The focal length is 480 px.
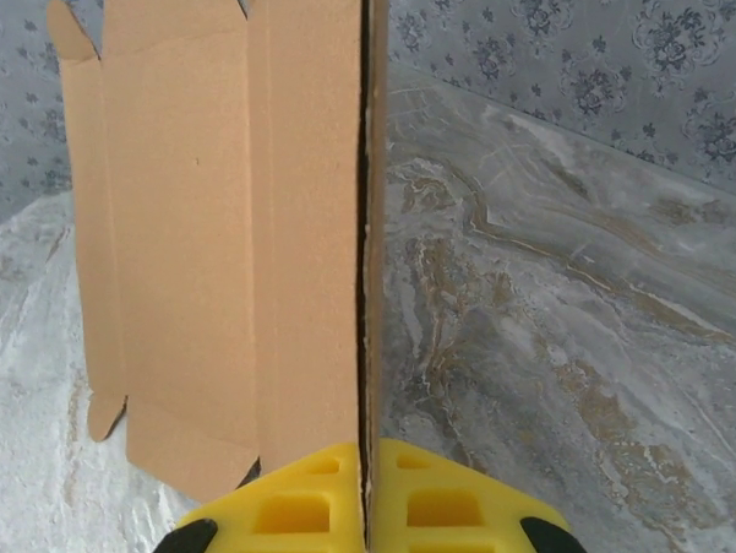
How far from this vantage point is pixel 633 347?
0.337 metres

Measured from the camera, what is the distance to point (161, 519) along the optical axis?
1.139 feet

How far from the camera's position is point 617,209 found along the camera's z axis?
404mm

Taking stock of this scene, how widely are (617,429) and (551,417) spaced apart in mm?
41

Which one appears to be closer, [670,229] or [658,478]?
[658,478]

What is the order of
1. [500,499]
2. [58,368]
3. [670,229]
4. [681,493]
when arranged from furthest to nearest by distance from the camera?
[58,368] → [670,229] → [681,493] → [500,499]

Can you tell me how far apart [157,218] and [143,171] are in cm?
3.4

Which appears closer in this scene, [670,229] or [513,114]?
[670,229]

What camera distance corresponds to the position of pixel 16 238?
58.5 centimetres

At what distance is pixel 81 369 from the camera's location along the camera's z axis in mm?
445

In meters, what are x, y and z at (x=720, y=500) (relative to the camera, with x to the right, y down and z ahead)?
(0.205, 0.131, 0.277)

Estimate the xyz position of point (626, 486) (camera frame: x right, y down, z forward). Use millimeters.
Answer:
(159, 129, 292)

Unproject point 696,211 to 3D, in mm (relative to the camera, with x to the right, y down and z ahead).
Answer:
(263, -52, 385)

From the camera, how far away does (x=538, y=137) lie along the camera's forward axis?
0.470 meters

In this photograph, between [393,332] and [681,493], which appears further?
[393,332]

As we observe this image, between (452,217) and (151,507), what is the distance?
343mm

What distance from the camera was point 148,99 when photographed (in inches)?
12.18

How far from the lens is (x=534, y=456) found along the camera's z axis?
0.313 meters

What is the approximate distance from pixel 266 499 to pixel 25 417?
0.477 meters

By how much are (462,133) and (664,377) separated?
297 millimetres

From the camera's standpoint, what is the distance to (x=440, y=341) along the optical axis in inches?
14.76

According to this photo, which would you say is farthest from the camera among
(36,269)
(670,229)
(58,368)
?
(36,269)

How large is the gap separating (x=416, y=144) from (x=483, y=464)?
1.069ft
